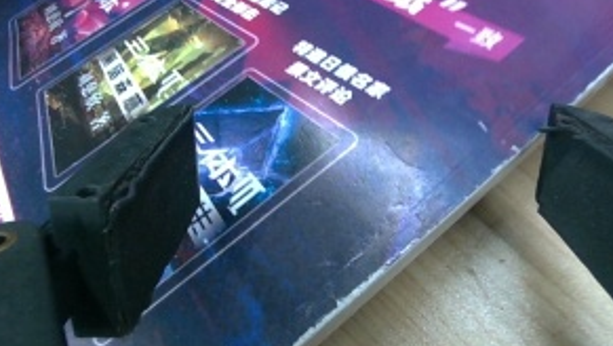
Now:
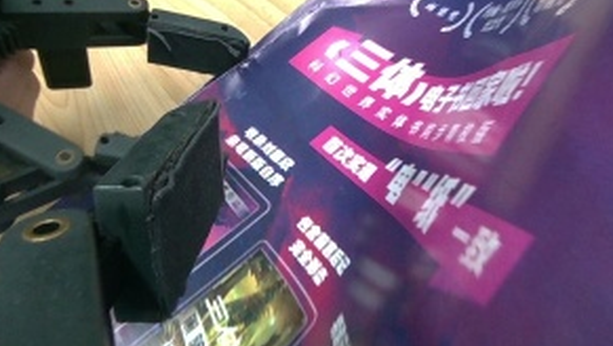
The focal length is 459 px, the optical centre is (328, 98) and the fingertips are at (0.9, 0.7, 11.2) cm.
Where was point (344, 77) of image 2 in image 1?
out of view
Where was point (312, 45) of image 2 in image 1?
out of view
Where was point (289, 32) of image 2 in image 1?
out of view
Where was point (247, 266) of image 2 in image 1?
[167, 14]
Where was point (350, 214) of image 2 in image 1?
out of view
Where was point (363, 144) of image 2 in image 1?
out of view
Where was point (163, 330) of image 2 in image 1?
[81, 68]
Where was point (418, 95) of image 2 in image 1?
out of view
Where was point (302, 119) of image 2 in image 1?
out of view
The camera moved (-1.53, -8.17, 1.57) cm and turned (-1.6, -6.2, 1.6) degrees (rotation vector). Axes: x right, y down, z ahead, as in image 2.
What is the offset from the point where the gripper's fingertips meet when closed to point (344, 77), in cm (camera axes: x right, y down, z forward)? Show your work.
Match in image 1: out of view, so can't triangulate
Estimated depth ≈ 16.9 cm
Right of the camera = (x - centre x) · depth / focal length = (344 - 328) · 16.9 / 459 = 0.6 cm
Down from the camera = (y - centre y) · depth / focal length = (77 - 98) · 16.9 / 459 = -0.8 cm
Offset = (right, down, depth) - fingertips = (0.6, -0.8, 16.9) - (0.9, 0.7, 11.2) = (-0.3, -1.5, 5.7) cm
If I closed now, would that point be between the fingertips? no
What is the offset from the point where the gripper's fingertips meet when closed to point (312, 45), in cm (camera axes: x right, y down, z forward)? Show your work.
Match in image 1: out of view, so can't triangulate
Estimated depth ≈ 18.3 cm
Right of the camera = (x - centre x) · depth / focal length = (312 - 328) · 18.3 / 459 = -0.6 cm
Down from the camera = (y - centre y) · depth / focal length = (45 - 98) · 18.3 / 459 = -2.1 cm
Offset = (right, down, depth) - fingertips = (-0.6, -2.1, 18.3) - (0.9, 0.7, 11.2) = (-1.5, -2.8, 7.1) cm
If I closed now, would that point be between the fingertips? no
